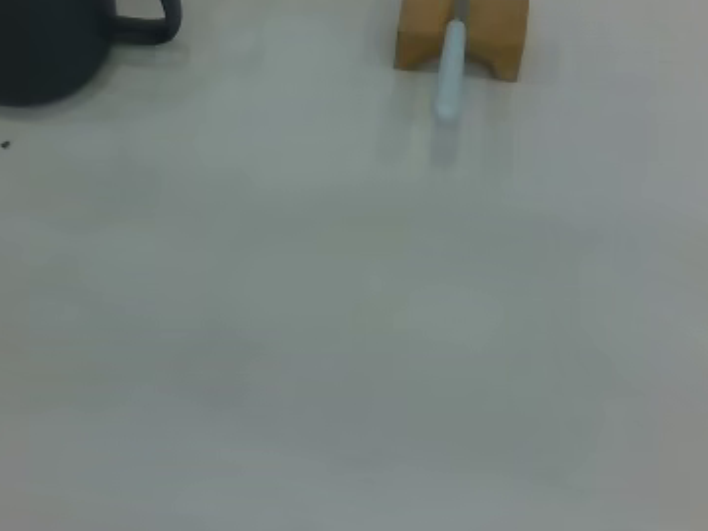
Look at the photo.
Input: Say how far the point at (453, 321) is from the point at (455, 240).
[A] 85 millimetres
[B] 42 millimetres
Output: [B] 42 millimetres
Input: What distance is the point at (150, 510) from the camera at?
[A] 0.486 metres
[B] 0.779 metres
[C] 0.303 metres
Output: [A] 0.486 metres
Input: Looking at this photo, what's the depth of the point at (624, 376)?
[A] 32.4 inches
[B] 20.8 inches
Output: [B] 20.8 inches
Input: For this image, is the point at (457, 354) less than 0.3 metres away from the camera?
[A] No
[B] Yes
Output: [A] No
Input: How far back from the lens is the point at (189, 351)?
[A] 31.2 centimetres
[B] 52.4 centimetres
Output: [B] 52.4 centimetres
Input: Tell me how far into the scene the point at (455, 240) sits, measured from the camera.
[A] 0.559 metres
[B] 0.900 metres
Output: [A] 0.559 metres
